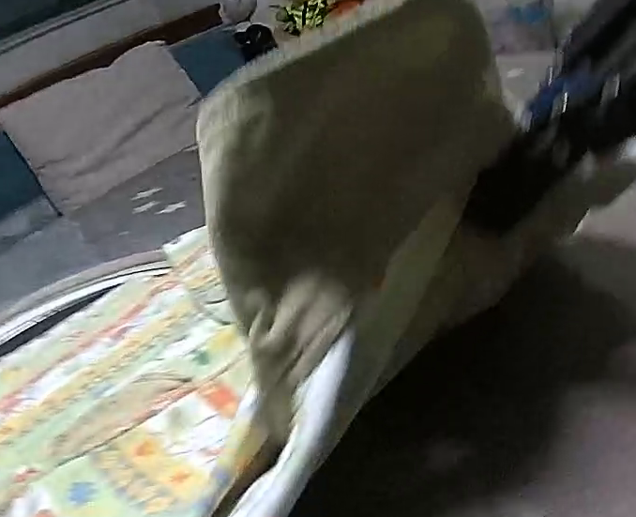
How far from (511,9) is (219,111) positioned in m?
1.66

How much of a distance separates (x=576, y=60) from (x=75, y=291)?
14.65 inches

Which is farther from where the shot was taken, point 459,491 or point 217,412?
point 217,412

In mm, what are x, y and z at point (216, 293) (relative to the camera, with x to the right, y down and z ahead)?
(-56, 19, 382)

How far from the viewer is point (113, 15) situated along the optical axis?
280.5 centimetres

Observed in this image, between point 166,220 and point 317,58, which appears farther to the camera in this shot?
point 166,220

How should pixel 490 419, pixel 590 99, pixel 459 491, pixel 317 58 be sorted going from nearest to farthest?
pixel 317 58, pixel 590 99, pixel 459 491, pixel 490 419

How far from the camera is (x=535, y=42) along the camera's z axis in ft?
5.49

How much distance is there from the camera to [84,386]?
33.7cm

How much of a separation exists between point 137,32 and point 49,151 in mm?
1161

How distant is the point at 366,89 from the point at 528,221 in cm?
7.8

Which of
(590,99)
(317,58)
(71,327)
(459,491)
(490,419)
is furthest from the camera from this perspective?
(71,327)

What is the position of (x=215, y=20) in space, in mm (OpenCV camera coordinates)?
(-368, -947, 2625)

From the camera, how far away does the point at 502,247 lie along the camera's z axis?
0.22m

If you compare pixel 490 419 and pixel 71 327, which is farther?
pixel 71 327

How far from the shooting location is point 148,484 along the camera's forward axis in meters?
0.21

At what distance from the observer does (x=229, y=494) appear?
150mm

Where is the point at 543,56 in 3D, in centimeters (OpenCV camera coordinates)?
(24.2, -21.7, 69.2)

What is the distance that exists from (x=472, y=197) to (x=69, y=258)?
1.398 ft

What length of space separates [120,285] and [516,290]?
26.5 cm

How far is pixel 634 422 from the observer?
0.20 metres

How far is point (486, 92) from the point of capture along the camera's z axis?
17.8 cm

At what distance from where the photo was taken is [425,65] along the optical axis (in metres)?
0.16
